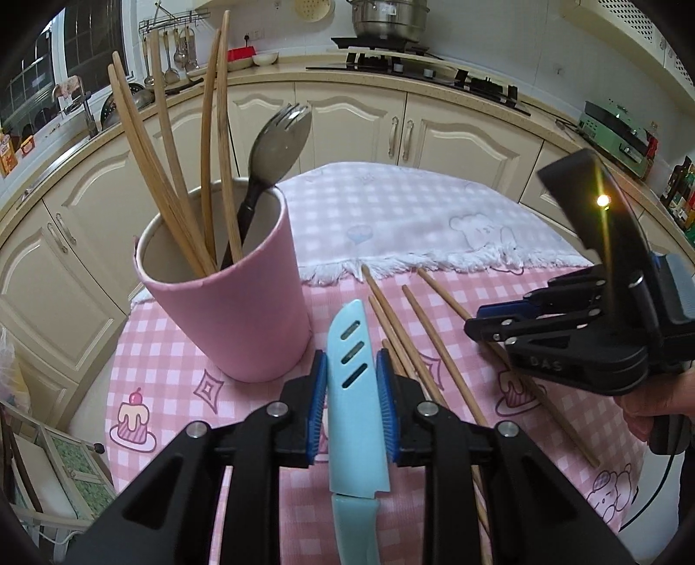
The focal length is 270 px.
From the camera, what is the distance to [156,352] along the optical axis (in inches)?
6.92

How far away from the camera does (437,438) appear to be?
0.06 metres

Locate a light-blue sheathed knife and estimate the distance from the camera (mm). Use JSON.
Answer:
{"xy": [353, 399], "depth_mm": 107}

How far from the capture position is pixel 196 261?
0.425 feet

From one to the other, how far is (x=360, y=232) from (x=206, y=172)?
16.5 cm

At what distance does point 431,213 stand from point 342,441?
26.0cm

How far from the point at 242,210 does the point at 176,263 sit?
0.05 metres

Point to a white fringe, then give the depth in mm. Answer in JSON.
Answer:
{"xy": [391, 265], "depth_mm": 234}

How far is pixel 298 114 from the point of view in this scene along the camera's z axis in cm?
11.0

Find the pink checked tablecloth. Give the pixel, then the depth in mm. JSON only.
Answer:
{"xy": [173, 370], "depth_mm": 169}

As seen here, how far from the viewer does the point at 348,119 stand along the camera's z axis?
745mm

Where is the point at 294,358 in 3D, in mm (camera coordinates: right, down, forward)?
(-37, 45, 174)

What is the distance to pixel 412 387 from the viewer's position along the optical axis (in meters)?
0.09

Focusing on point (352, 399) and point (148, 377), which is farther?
point (148, 377)

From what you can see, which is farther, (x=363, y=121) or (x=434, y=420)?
(x=363, y=121)

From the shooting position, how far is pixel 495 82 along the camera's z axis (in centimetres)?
60.6

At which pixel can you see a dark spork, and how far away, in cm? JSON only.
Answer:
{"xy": [282, 134], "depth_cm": 11.2}

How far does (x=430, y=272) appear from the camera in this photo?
236 millimetres

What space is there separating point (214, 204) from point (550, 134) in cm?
77.2

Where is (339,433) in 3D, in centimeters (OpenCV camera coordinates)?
(-0.4, 5.9, 10.0)

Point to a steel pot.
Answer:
(386, 21)

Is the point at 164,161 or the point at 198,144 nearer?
the point at 164,161

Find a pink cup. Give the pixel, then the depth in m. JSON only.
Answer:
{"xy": [234, 313], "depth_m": 0.107}
